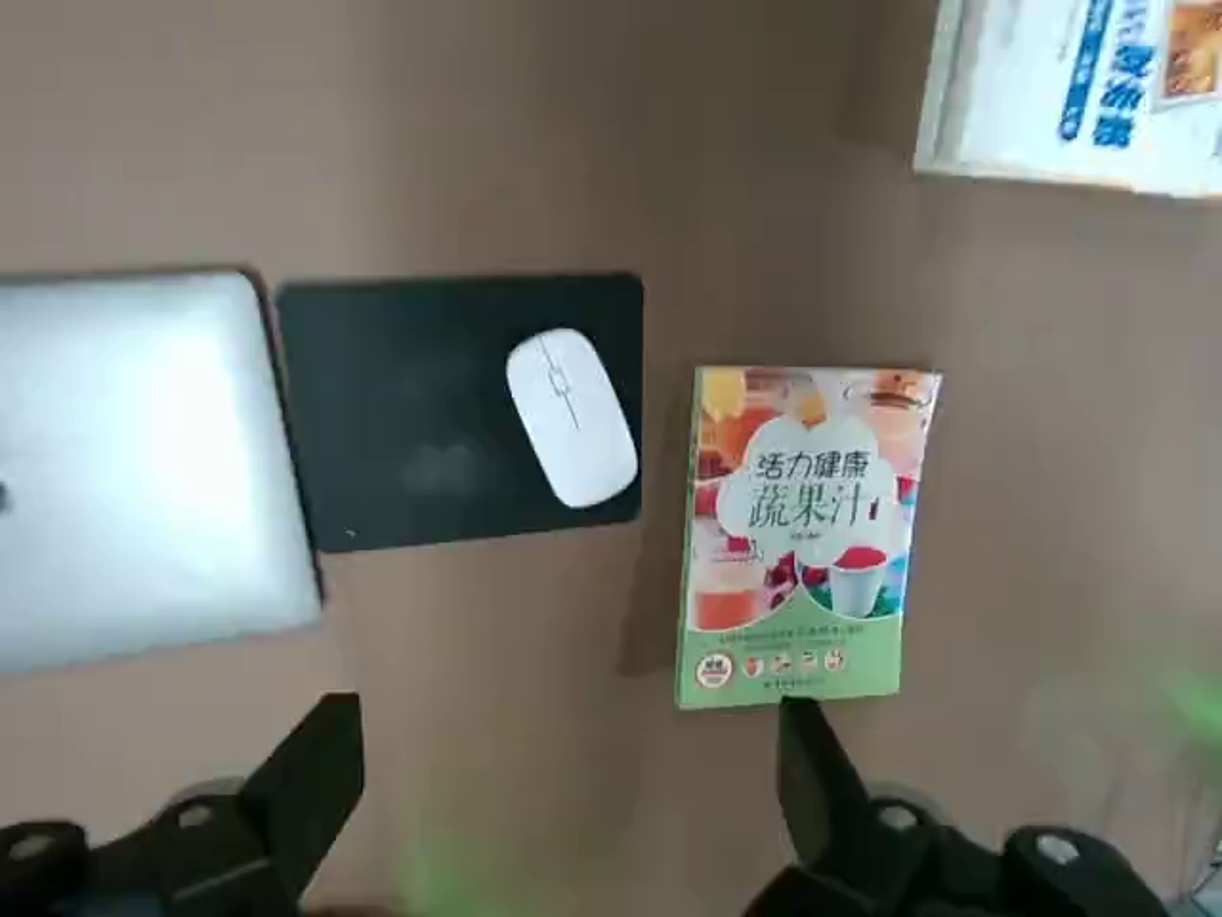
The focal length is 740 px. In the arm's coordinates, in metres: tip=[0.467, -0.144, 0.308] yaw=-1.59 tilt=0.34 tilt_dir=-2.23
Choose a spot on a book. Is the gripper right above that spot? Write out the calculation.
Book: at (804, 469)
Where the gripper would land: (464, 394)
Offset right in the image ≈ 0.223 m
Offset up in the image ≈ -0.067 m
Image right, in the arm's axes = (cos(yaw), sin(yaw)) = (cos(-1.59), sin(-1.59)) = (-0.019, -1.000)
Image up, in the arm's axes = (-sin(yaw), cos(yaw)) = (1.000, -0.019)
Move = offset right × image right + offset up × image up = 0.223 × (-0.019, -1.000) + (-0.067) × (1.000, -0.019) = (-0.071, -0.222) m
Target = tip + move = (0.467, -0.144) + (-0.071, -0.222) = (0.396, -0.366) m
Length of the move = √((-0.071)² + (-0.222)²) = 0.233 m
Lined up (within 0.02 m)? 0.233 ≥ 0.02, so no
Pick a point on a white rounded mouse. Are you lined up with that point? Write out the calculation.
White rounded mouse: at (566, 402)
Where the gripper would land: (464, 394)
Offset right in the image ≈ 0.057 m
Offset up in the image ≈ -0.005 m
Image right, in the arm's axes = (cos(yaw), sin(yaw)) = (cos(-1.59), sin(-1.59)) = (-0.019, -1.000)
Image up, in the arm's axes = (-sin(yaw), cos(yaw)) = (1.000, -0.019)
Move = offset right × image right + offset up × image up = 0.057 × (-0.019, -1.000) + (-0.005) × (1.000, -0.019) = (-0.006, -0.057) m
Target = tip + move = (0.467, -0.144) + (-0.006, -0.057) = (0.461, -0.201) m
Length of the move = √((-0.006)² + (-0.057)²) = 0.057 m
Lined up (within 0.02 m)? 0.057 ≥ 0.02, so no
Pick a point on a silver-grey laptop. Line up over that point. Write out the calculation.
Silver-grey laptop: at (155, 530)
Where the gripper would land: (464, 394)
Offset right in the image ≈ -0.177 m
Offset up in the image ≈ -0.064 m
Image right, in the arm's axes = (cos(yaw), sin(yaw)) = (cos(-1.59), sin(-1.59)) = (-0.019, -1.000)
Image up, in the arm's axes = (-sin(yaw), cos(yaw)) = (1.000, -0.019)
Move = offset right × image right + offset up × image up = -0.177 × (-0.019, -1.000) + (-0.064) × (1.000, -0.019) = (-0.061, 0.178) m
Target = tip + move = (0.467, -0.144) + (-0.061, 0.178) = (0.406, 0.034) m
Length of the move = √((-0.061)² + 0.178²) = 0.188 m
Lined up before the move (within 0.02 m)? 0.188 ≥ 0.02, so no
